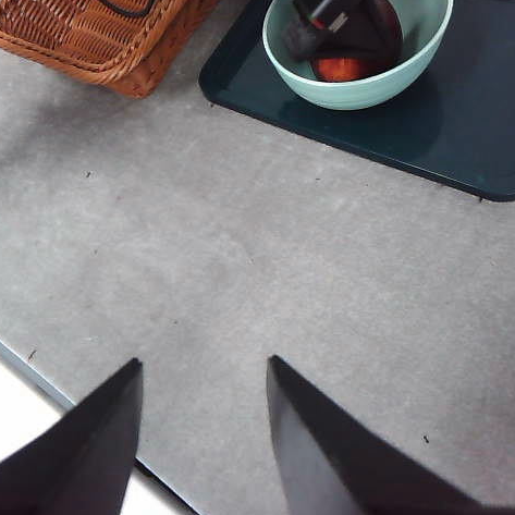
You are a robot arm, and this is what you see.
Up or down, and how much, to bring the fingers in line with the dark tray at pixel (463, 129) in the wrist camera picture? Up: 3.2 centimetres.
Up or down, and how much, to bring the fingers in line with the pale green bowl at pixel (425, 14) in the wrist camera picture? Up: 10.3 centimetres.
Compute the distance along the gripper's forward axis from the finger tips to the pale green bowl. 25.9 centimetres.
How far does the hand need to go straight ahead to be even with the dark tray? 22.8 centimetres.
